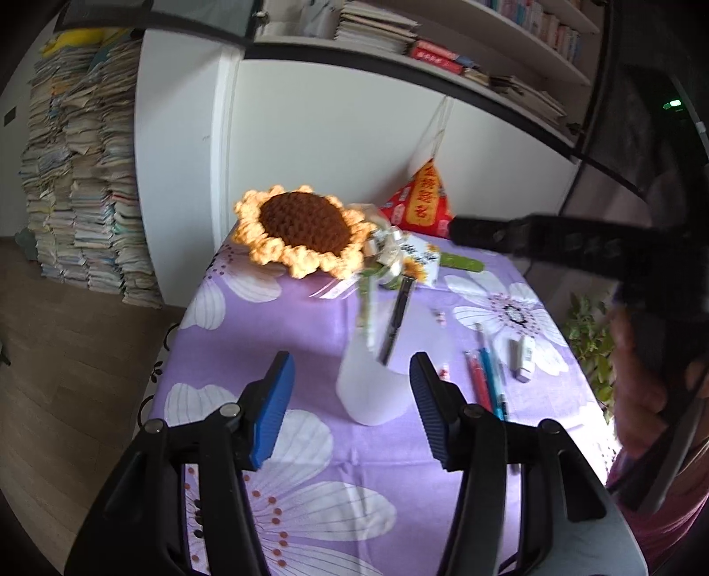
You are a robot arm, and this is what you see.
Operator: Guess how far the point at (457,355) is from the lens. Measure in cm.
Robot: 31.2cm
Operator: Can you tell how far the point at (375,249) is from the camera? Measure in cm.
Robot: 38.2cm
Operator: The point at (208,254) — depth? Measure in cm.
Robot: 67.5cm
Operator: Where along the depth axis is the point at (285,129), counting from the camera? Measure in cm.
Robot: 54.2cm
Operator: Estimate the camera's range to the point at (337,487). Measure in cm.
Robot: 17.3cm
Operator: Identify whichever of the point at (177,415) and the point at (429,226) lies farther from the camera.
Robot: the point at (429,226)
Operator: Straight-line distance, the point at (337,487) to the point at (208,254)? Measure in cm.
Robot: 68.8cm
